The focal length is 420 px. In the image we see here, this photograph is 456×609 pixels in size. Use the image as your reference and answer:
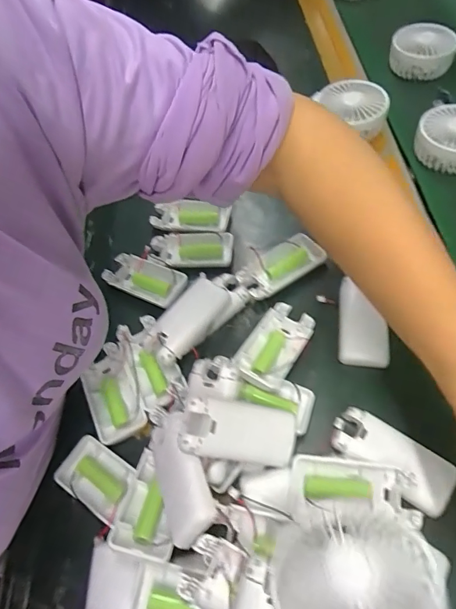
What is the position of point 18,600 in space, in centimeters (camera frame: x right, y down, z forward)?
(-16.4, 23.1, 32.6)

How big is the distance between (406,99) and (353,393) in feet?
1.59

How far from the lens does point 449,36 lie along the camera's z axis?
1.895ft

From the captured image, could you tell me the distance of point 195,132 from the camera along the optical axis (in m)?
0.23

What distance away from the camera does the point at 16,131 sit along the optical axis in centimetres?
19.9

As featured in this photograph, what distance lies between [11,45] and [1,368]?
0.17 meters

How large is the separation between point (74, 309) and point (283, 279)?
0.719 feet

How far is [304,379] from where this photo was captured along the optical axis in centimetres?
38.8

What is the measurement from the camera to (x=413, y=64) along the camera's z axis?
59.2 centimetres

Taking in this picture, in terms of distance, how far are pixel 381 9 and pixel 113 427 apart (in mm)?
802

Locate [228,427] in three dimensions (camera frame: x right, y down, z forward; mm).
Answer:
(0, 93, 315)

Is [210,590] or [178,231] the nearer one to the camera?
[210,590]

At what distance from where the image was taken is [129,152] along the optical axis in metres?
0.23

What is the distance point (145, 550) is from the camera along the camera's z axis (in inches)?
11.67

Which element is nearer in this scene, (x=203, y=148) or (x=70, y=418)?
(x=203, y=148)

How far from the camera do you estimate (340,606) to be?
0.21m

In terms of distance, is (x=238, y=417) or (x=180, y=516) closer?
(x=180, y=516)

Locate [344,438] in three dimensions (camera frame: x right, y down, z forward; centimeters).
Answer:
(9.7, 11.2, 34.8)

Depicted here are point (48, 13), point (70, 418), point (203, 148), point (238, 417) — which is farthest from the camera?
point (70, 418)

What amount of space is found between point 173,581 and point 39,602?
0.365 feet

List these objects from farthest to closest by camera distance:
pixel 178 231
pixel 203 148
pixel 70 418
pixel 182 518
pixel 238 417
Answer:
pixel 178 231, pixel 70 418, pixel 238 417, pixel 182 518, pixel 203 148

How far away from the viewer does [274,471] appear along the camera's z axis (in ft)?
1.09

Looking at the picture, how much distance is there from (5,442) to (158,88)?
0.23 meters
